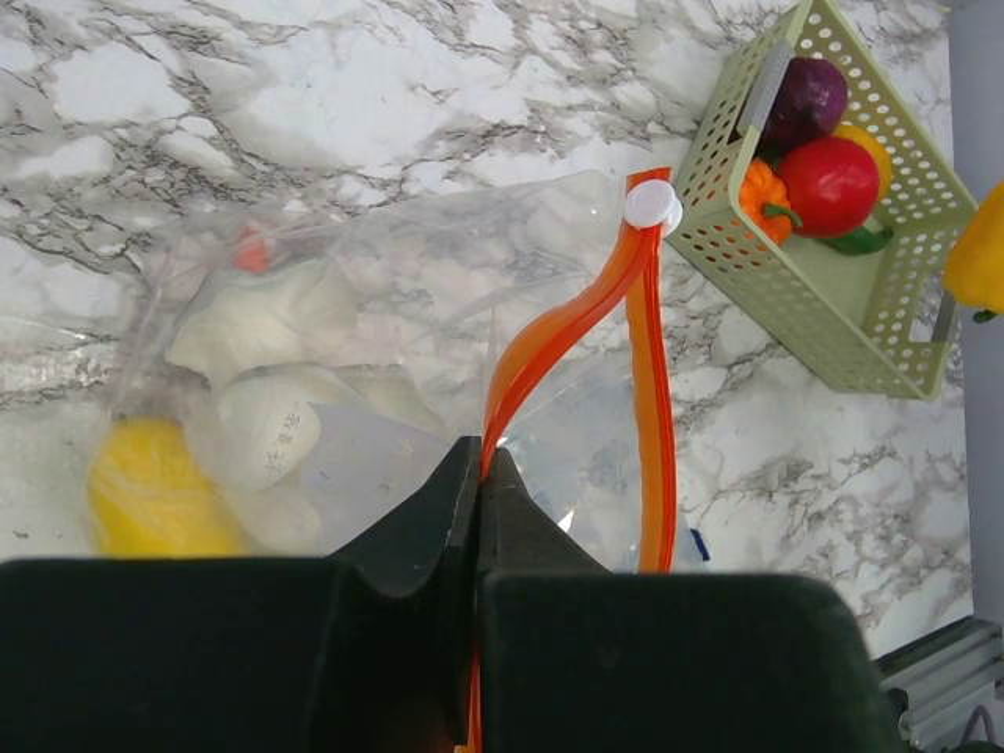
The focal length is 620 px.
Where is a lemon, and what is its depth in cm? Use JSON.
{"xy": [154, 505], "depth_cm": 25.5}
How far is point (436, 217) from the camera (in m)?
0.39
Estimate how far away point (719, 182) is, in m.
0.42
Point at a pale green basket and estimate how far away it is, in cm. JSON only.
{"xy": [858, 353], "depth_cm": 49.6}
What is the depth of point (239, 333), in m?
0.30
